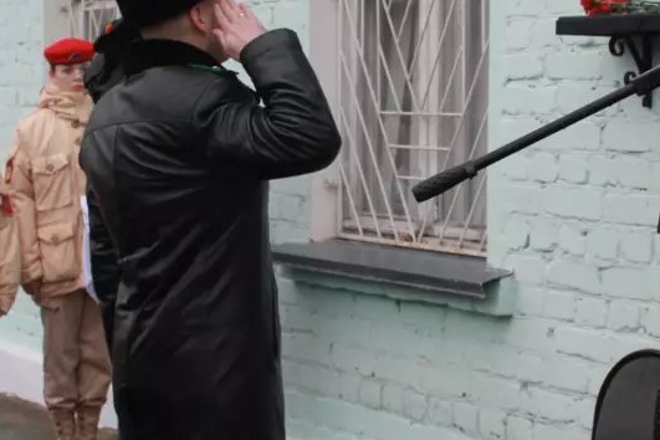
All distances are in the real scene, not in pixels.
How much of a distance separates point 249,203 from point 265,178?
0.07m

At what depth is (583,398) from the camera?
418 cm

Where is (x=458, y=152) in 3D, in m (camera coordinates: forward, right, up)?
(4.79, 0.43, 0.23)

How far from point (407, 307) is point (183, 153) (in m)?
2.00

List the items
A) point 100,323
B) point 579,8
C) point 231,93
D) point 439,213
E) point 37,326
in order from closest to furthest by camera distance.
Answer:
point 231,93 < point 579,8 < point 439,213 < point 100,323 < point 37,326

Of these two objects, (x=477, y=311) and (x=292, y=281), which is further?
(x=292, y=281)

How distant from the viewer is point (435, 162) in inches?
193

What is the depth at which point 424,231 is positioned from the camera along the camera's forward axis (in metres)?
4.93

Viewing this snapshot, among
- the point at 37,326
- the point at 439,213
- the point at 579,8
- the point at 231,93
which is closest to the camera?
the point at 231,93

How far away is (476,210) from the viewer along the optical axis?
186 inches

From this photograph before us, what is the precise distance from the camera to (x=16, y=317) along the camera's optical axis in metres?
7.48

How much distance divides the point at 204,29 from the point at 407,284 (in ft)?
5.98

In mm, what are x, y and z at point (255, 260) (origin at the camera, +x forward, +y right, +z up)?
(3019, -157, -85)

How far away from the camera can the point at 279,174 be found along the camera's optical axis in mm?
2914

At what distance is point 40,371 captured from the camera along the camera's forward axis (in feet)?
23.5

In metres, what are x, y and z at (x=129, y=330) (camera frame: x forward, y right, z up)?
(3.03, -0.42, -0.23)

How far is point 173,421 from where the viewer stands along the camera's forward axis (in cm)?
296

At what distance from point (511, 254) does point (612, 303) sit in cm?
41

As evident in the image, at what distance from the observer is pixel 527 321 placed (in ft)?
14.2

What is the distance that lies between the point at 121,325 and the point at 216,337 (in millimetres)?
235

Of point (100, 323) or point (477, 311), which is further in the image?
point (100, 323)

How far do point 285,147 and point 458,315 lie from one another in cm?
186

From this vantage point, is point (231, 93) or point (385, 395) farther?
point (385, 395)
